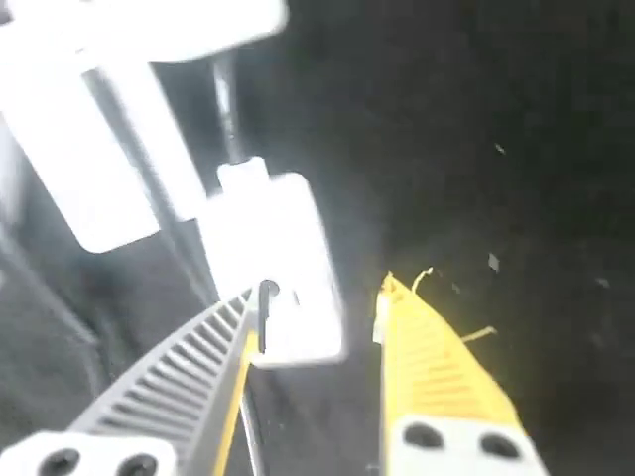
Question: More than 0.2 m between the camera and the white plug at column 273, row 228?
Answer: no

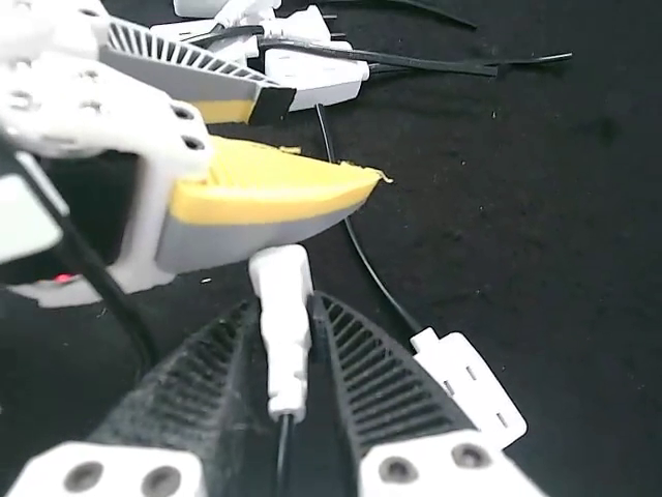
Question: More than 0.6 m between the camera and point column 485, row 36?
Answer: no

